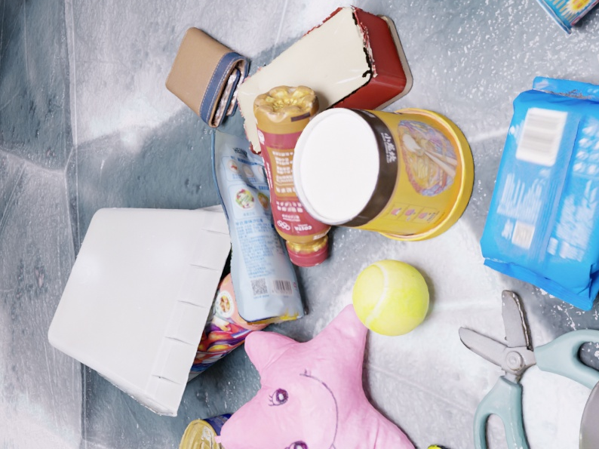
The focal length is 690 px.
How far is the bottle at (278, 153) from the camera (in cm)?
64.0
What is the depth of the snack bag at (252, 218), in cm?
68.7
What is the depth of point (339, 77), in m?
0.627
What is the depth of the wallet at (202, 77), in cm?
82.3
